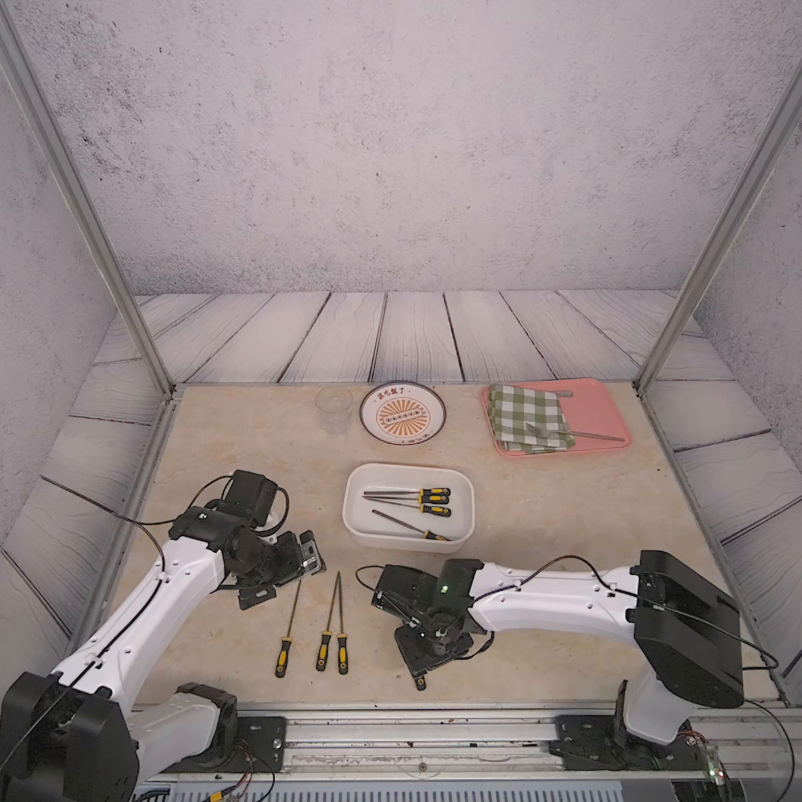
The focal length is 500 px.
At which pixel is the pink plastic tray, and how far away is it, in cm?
(594, 420), 116.1 cm
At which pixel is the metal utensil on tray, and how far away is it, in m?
(538, 432), 1.125 m
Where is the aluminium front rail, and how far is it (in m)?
(454, 746), 0.759 m
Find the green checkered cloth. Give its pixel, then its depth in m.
(511, 409), 1.168 m
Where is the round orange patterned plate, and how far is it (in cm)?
(401, 412), 117.9 cm
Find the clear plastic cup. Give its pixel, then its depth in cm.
(333, 404), 114.9 cm
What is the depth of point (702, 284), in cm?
103.1
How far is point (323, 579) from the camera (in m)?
0.923
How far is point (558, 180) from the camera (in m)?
0.904
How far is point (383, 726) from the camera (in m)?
0.772
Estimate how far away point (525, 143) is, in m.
0.861
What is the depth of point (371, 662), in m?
0.830
